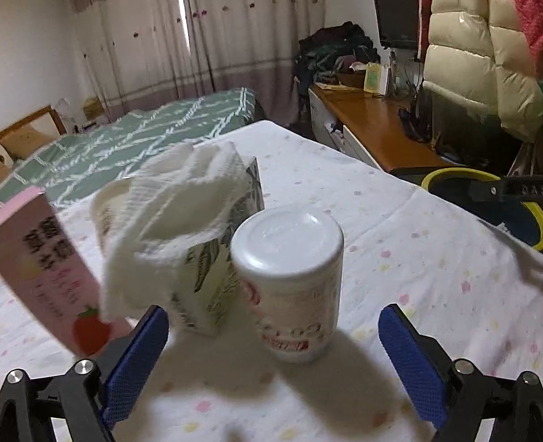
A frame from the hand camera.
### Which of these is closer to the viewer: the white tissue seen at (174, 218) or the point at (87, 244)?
The white tissue seen at (174, 218) is the nearer one.

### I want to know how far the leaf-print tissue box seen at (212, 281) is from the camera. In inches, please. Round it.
About 6 in.

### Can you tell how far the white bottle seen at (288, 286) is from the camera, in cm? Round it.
Maybe 10 cm.

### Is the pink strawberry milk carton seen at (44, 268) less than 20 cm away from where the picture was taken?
yes

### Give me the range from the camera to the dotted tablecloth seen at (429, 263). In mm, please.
Roughly 194 mm.

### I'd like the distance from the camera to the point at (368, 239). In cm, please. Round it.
I'd estimate 23 cm.

